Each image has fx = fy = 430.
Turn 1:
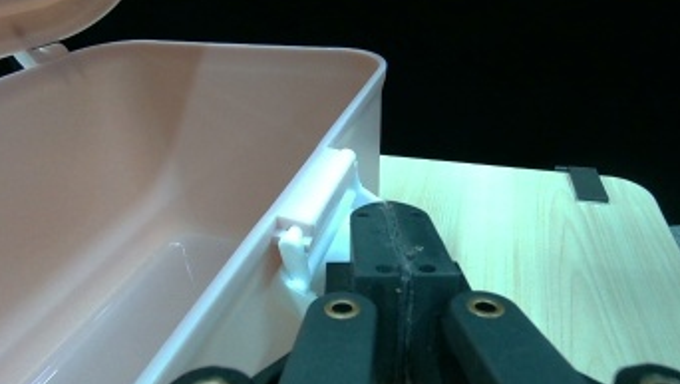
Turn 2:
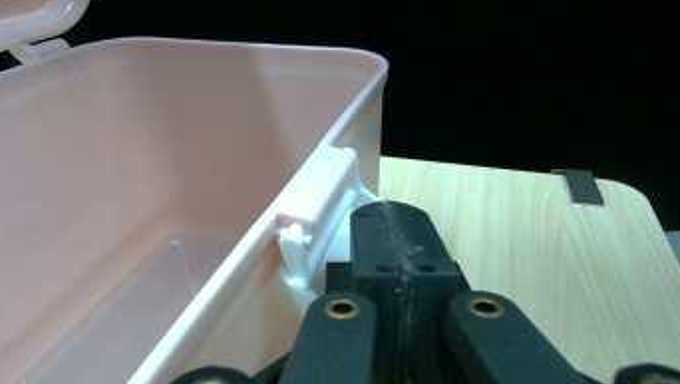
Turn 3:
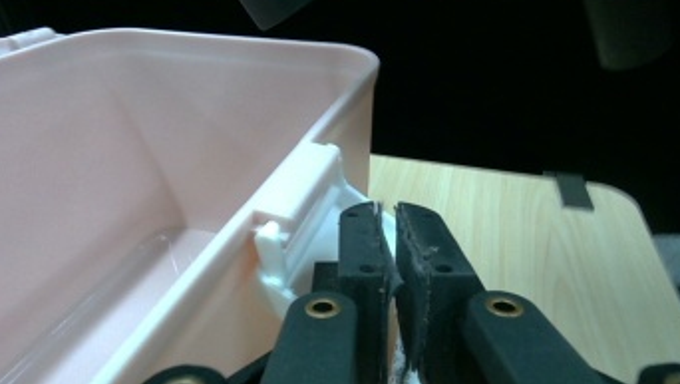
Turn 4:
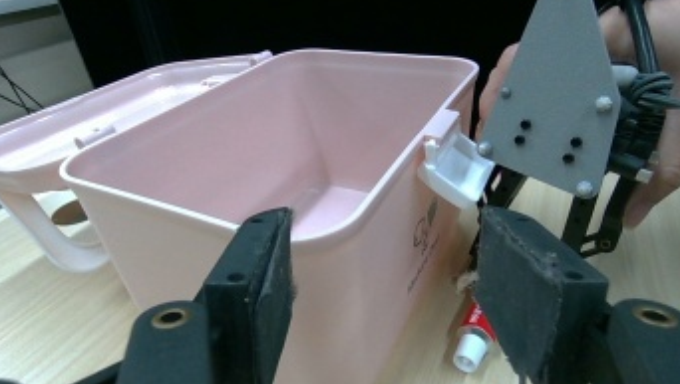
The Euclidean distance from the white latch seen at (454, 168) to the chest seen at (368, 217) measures 7 centimeters.
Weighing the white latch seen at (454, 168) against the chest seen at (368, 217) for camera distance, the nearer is the chest.
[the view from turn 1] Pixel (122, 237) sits 26 centimeters from the camera.
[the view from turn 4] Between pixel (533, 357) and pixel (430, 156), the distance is 14 centimeters.
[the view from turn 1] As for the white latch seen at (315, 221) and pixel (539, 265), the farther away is pixel (539, 265).
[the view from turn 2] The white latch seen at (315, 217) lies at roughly 8 centimeters from the camera.
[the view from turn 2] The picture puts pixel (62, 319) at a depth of 23 centimeters.
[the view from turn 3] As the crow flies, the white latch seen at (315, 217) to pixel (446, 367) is 4 centimeters.
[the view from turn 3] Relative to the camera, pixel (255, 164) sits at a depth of 24 centimeters.
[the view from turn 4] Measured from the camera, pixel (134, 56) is 137 centimeters away.
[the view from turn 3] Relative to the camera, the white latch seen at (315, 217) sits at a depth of 9 centimeters.
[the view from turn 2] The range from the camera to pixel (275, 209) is 8 centimeters.
